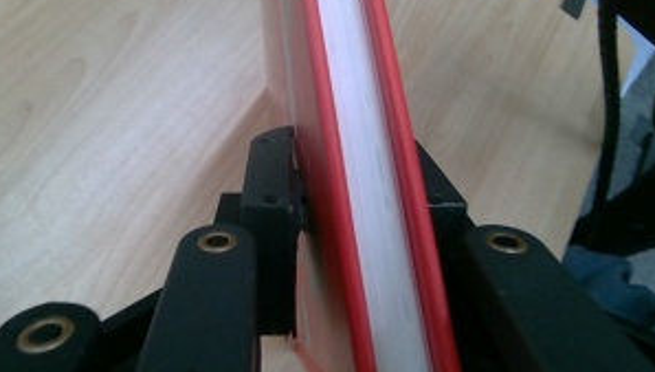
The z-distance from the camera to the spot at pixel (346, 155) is 7.8 centimeters.
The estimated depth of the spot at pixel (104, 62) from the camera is 29.1 centimeters.
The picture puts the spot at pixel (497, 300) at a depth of 6.5 centimeters.
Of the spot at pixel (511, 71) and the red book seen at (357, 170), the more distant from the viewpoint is the spot at pixel (511, 71).
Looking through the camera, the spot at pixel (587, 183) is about 41.0 centimeters away.
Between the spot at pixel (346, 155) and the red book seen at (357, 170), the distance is 0.3 centimeters.
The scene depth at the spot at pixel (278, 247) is 8.0 centimeters.
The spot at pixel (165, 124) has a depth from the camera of 29.4 centimeters.
